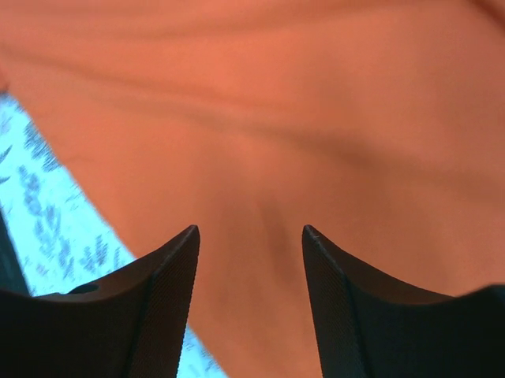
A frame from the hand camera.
Question: Was the camera aimed too far left to have the fabric at [65, 246] centred?
Answer: no

Question: Suppose a sheet of paper hides the photo's left half. Would most of the fabric at [65, 246] be hidden?
Answer: yes

